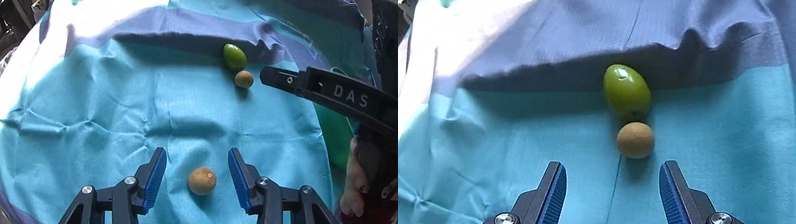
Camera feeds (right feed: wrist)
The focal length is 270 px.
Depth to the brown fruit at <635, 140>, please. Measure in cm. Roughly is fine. 18 cm
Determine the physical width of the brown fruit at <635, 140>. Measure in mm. 26 mm
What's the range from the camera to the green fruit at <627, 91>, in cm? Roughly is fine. 20 cm
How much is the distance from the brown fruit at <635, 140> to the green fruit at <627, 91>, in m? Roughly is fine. 0.04 m
